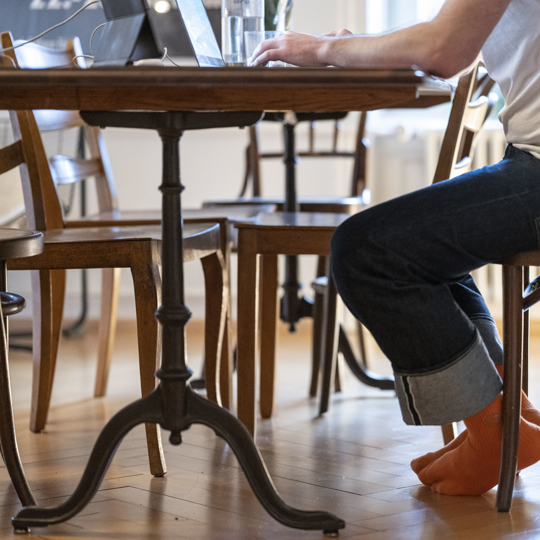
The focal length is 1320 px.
### Could you tell me how far apart the dark blue jeans seen at (460, 240) and the table leg base seen at (191, 416) really are (feet)? No need to be exact. Leave out the unit.
2

